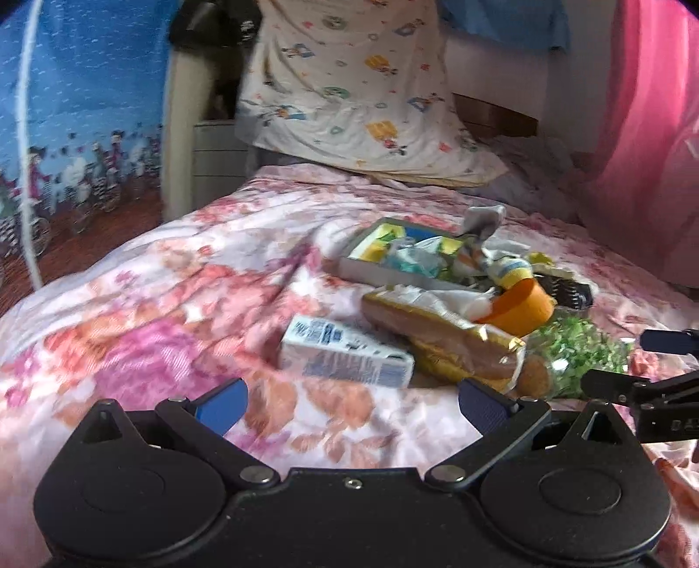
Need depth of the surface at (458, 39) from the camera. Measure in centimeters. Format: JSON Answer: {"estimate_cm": 144.4}
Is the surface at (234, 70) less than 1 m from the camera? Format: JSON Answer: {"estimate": false}
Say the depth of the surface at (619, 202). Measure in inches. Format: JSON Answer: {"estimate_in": 38.0}
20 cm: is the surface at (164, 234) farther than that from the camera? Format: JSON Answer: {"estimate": true}
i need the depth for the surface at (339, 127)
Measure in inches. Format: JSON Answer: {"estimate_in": 45.0}
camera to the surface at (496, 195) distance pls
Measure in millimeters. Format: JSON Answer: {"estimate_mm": 1167}
